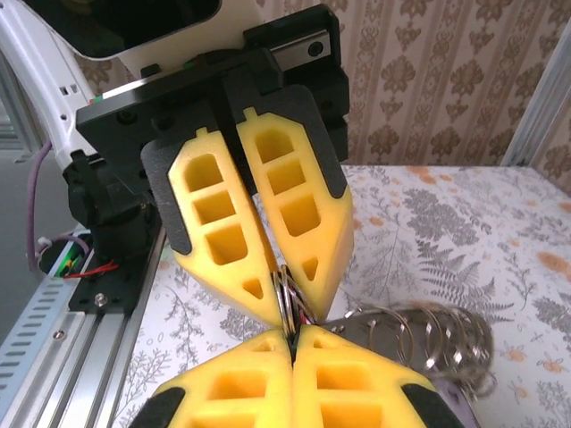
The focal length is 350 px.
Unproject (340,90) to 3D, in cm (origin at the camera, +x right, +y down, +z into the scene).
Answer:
(2.3, -5.0, 14.2)

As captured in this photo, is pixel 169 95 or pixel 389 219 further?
pixel 389 219

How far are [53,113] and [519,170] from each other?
31.44 inches

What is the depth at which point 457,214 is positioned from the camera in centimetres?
57.0

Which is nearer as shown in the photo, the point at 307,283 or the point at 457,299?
the point at 307,283

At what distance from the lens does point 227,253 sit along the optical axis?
4.28 inches

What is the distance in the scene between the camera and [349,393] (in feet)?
0.199

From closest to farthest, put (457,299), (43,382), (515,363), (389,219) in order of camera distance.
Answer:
(43,382) → (515,363) → (457,299) → (389,219)

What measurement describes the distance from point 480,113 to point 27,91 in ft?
2.542

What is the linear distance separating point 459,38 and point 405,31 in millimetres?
107

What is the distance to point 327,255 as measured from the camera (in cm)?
9.9

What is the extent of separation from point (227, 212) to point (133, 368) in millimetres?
303

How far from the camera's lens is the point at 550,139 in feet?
2.352

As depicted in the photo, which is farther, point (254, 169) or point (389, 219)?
point (389, 219)

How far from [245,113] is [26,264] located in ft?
1.533

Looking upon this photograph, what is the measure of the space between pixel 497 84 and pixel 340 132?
706mm

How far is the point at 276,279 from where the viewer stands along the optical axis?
0.318 feet

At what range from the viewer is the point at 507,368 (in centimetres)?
35.5

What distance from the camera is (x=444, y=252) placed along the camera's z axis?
0.495m

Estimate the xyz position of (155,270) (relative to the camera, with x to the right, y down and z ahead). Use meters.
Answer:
(-0.165, 0.072, 0.443)

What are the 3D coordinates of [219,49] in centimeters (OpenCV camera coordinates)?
(-2.5, -6.2, 13.1)

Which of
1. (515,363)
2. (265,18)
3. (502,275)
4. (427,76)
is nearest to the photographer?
(515,363)

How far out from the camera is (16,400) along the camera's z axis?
310 mm
